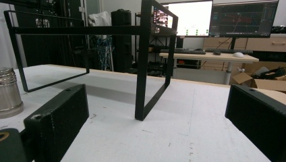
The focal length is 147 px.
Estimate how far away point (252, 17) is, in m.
1.333
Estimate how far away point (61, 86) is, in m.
0.392
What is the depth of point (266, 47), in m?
1.925
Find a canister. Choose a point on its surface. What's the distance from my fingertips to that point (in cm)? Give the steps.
Where the fingertips would meet: pixel (154, 92), depth ≈ 11.2 cm
Canister: pixel (9, 93), depth ≈ 24.4 cm
Forward = object depth - fingertip depth = 24.4 - 11.2 = 13.2 cm
Right of the fingertips ≈ -23.2 cm
Down from the fingertips ≈ 1.2 cm
Straight-line distance = √(forward² + right² + down²) = √(13.2² + (-23.2)² + 1.2²) = 26.7 cm
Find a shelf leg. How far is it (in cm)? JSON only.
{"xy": [144, 61], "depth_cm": 20.9}
